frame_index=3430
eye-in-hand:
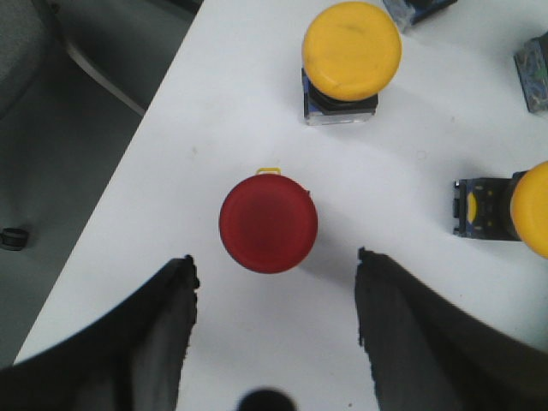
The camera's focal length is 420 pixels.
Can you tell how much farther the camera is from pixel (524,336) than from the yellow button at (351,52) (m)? 0.061
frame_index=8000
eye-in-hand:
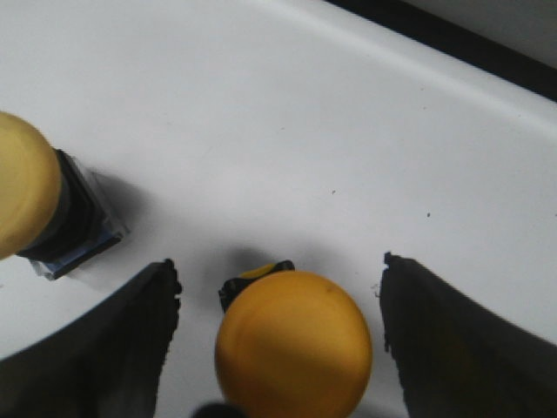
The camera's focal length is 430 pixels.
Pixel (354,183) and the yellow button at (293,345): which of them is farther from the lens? pixel (354,183)
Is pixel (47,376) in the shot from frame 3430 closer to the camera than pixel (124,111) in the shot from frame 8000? Yep.
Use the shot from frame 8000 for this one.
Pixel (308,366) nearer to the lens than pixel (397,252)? Yep.
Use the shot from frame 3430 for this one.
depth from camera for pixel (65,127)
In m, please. 1.013
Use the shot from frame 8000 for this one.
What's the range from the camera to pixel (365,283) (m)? 0.184
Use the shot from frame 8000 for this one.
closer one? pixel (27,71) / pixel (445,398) pixel (445,398)
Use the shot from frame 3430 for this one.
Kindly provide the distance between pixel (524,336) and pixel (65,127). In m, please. 1.036
